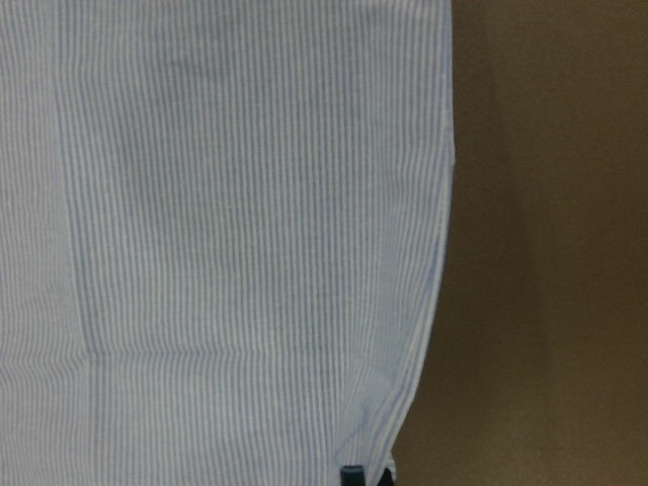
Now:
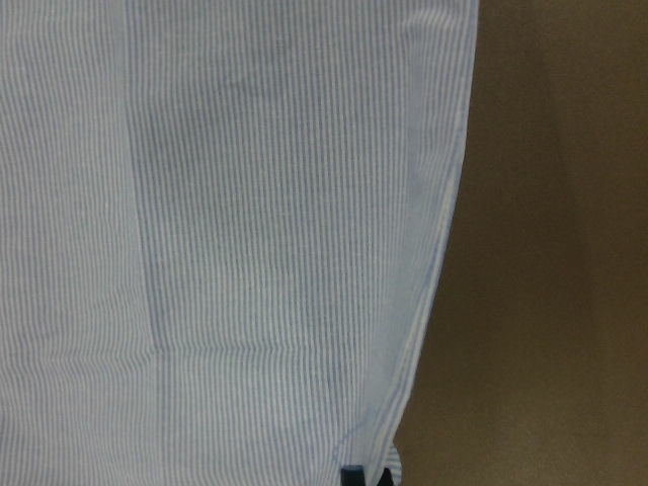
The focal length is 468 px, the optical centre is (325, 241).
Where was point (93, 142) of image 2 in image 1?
[20, 123]
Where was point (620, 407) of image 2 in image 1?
[586, 418]
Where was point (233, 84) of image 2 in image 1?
[175, 62]
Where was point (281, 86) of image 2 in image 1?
[229, 66]
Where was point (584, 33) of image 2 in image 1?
[556, 16]
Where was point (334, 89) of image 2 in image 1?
[286, 70]
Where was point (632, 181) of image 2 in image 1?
[603, 178]
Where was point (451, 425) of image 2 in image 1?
[408, 437]
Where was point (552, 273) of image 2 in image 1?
[518, 275]
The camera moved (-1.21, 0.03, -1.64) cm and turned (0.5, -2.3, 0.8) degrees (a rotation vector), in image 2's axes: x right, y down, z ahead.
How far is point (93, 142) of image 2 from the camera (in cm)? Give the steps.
Same point in image 1: (20, 123)
Lens distortion: small
With the camera's turn undone = (20, 123) rotated by (-0.5, 2.3, -0.8) degrees = (45, 134)
Parallax in x = 45 - 93 = -48 px
Pixels from centre = 45 - 325 = -280 px
Depth = (focal length · move right - pixels from centre · move ahead) / parallax = (468 · (-1.21) - (-280) · (-1.64)) / (-48) = (-566.28 - 459.2) / (-48) = -1025.48 / (-48) = 21.4 cm
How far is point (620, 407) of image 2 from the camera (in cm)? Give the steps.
Same point in image 1: (586, 418)
Lens distortion: small
With the camera's turn undone = (586, 418) rotated by (-0.5, 2.3, -0.8) degrees = (615, 423)
Parallax in y = 423 - 407 = 16 px
Pixels from centre = 423 - 241 = 182 px
Depth = (focal length · move down - pixels from centre · move ahead) / parallax = (468 · 0.03 - 182 · (-1.64)) / 16 = (14.04 - (-298.48)) / 16 = 312.52 / 16 = 19.5 cm
